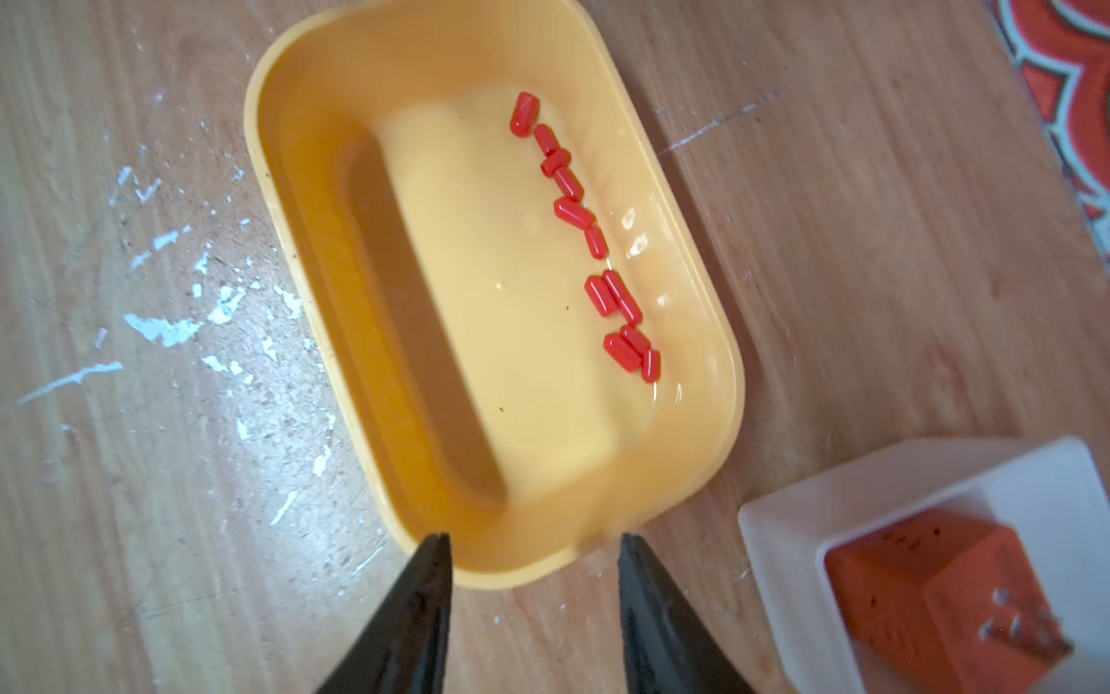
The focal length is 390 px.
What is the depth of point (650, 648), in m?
0.074
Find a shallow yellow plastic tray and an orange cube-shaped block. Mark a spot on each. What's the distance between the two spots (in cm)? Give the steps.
Shallow yellow plastic tray: at (518, 446), depth ≈ 22.3 cm
Orange cube-shaped block: at (938, 591), depth ≈ 17.0 cm
Gap across the image ≈ 19.3 cm
Depth gap = 22.3 - 17.0 = 5.3 cm
Distance = √(gap across the image² + depth gap²) = √(19.3² + 5.3²) = 20.0 cm
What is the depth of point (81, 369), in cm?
20.5
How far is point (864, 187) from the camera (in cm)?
26.9
